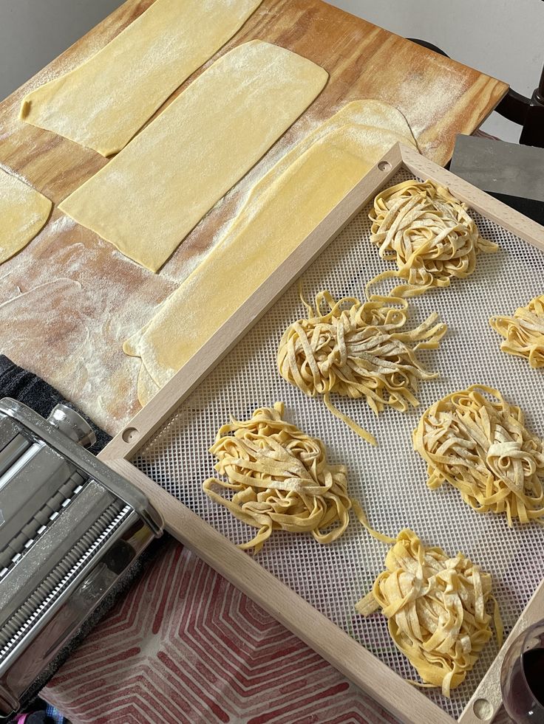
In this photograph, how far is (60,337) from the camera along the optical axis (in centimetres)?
123

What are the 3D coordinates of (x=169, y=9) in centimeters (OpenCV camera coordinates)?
(-24, -82, 165)

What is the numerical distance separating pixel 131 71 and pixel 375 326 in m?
0.88

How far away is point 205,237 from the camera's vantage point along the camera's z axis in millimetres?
1330

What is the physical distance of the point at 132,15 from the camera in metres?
1.65

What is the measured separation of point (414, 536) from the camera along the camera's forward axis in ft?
2.98

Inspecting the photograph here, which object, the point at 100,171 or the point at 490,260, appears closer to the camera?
the point at 490,260

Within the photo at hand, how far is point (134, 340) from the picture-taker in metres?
1.21

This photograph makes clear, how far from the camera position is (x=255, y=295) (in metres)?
1.10

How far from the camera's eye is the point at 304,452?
0.96 m

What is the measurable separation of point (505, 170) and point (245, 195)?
1.59 ft

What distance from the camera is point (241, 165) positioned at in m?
1.41

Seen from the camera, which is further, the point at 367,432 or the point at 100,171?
the point at 100,171

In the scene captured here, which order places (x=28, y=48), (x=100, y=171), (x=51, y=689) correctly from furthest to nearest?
1. (x=28, y=48)
2. (x=100, y=171)
3. (x=51, y=689)

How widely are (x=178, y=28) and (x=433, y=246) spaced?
890 mm

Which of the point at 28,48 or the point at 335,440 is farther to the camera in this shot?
the point at 28,48

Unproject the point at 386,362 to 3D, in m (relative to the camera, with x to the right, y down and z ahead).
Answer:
(0.17, 0.00, 1.03)

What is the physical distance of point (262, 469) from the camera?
94 cm

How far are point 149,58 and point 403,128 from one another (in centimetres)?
58

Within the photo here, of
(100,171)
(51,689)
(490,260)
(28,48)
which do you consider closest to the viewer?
(51,689)

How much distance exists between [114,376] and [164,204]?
378mm

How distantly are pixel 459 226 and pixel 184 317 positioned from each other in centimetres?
48

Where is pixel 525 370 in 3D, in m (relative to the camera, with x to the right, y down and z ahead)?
(0.38, 0.01, 1.07)
